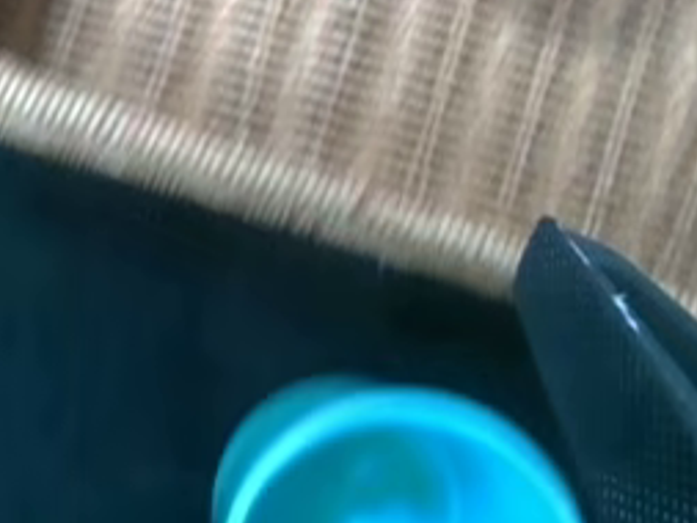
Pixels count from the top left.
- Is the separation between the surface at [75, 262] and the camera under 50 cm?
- yes
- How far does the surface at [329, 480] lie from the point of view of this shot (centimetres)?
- approx. 25.0 cm
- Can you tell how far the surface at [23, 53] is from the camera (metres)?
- approx. 0.274 m
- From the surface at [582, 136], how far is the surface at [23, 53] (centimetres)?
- approx. 18.0 cm
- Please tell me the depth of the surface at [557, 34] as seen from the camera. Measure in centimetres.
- approx. 31.0 cm
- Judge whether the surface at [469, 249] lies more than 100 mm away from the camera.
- yes
